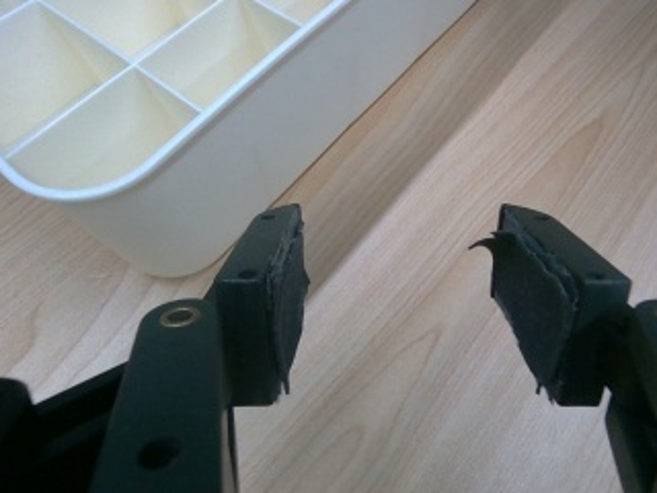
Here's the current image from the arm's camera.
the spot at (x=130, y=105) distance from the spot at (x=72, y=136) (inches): 1.0
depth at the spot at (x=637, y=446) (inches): 2.5
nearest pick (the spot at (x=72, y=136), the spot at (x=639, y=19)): spot at (x=72, y=136)
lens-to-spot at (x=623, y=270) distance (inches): 7.2
